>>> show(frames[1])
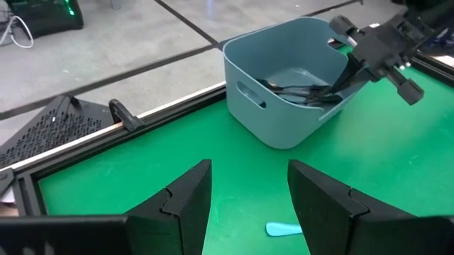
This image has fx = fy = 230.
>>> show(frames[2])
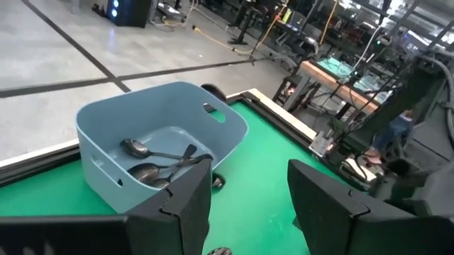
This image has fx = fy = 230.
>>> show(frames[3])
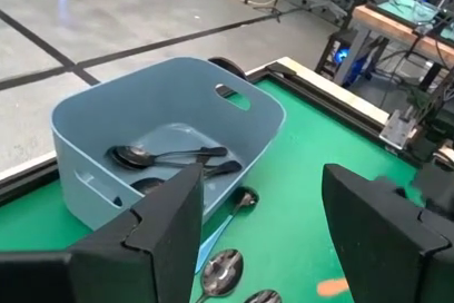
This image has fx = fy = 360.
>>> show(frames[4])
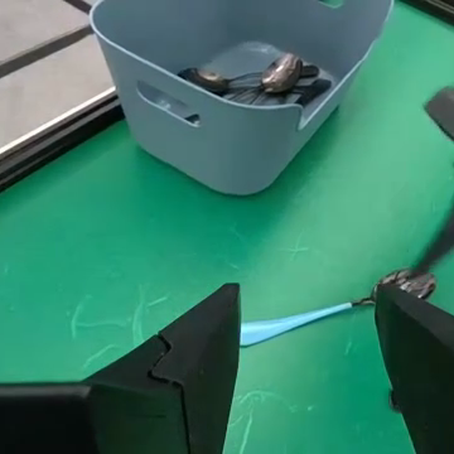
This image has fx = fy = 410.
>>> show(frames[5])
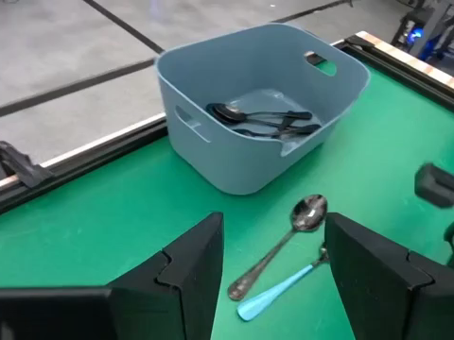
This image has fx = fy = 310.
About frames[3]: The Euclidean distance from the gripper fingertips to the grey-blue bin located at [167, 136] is 45 centimetres.
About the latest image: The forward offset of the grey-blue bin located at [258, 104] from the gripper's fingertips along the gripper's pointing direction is 43 centimetres.
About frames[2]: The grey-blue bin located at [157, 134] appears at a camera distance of 49 centimetres.
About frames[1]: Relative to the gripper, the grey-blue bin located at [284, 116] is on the right.
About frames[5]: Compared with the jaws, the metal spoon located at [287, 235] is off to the right.
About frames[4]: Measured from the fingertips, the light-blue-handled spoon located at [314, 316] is 21 centimetres away.
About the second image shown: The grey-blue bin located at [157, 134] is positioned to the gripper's left.
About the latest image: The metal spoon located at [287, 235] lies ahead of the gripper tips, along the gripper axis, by 22 centimetres.
